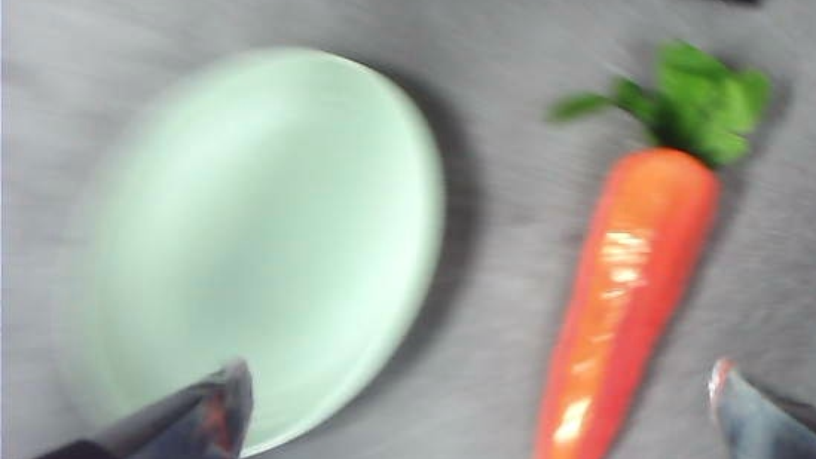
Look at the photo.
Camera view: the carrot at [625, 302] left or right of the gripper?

The answer is right.

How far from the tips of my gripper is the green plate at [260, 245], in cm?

roughly 23.5 centimetres

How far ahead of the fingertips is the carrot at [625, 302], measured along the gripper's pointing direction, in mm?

Approximately 97 millimetres.

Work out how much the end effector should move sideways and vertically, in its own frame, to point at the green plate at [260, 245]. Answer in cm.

You'd move 11.3 centimetres left and 4.8 centimetres down.

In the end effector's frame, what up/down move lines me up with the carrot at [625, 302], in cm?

It's 3.0 centimetres down in the gripper's frame.

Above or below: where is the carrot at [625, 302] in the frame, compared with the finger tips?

The carrot at [625, 302] appears above the finger tips in the frame.

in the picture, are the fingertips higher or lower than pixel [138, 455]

In the picture, the fingertips appear higher than pixel [138, 455].

